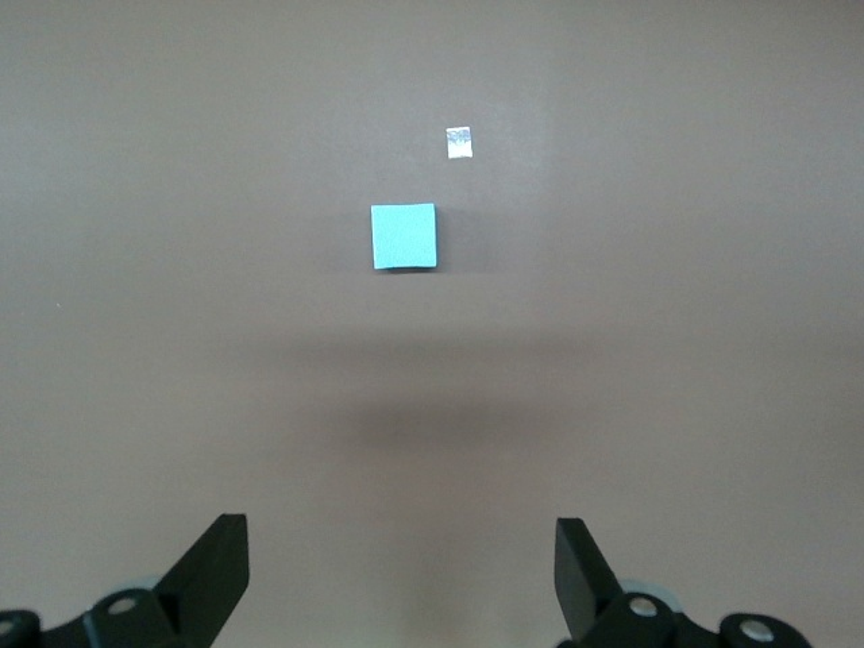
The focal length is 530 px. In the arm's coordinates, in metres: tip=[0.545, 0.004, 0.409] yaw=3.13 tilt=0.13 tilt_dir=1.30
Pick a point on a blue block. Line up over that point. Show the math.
Blue block: at (402, 228)
Going straight down, the gripper lands at: (439, 304)
Gap right in the picture ~ -0.032 m
Gap up in the picture ~ 0.084 m
Picture right, in the arm's axes = (cos(yaw), sin(yaw)) = (cos(3.13), sin(3.13)) = (-1.000, 0.012)
Picture up, in the arm's axes = (-sin(yaw), cos(yaw)) = (-0.012, -1.000)
Move = gap right * picture right + gap up * picture up = -0.032 * (-1.000, 0.012) + 0.084 * (-0.012, -1.000) = (0.031, -0.084) m
Target = tip + move = (0.545, 0.004) + (0.031, -0.084) = (0.576, -0.080) m
Length of the move = sqrt(0.031**2 + (-0.084)**2) = 0.090 m
Lined up already (within 0.02 m)? 0.090 >= 0.02, so no
